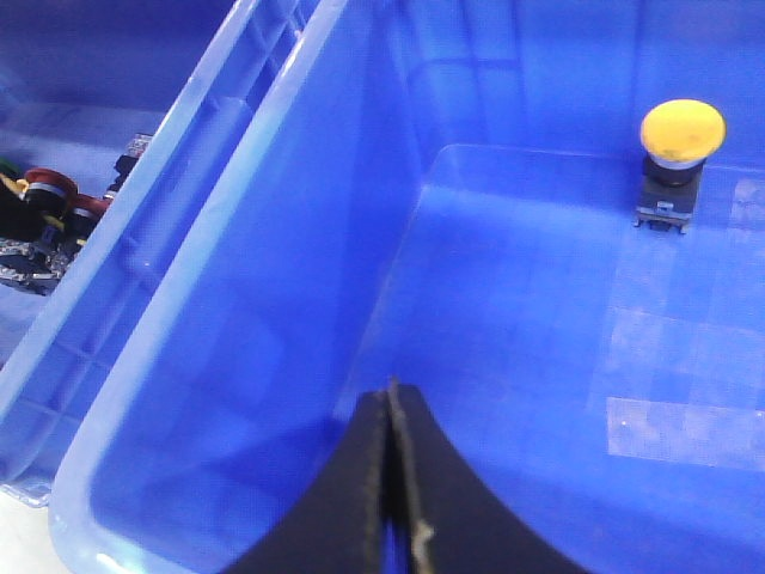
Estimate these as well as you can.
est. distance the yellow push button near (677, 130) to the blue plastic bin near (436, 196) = 162 mm
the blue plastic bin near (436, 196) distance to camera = 417 mm
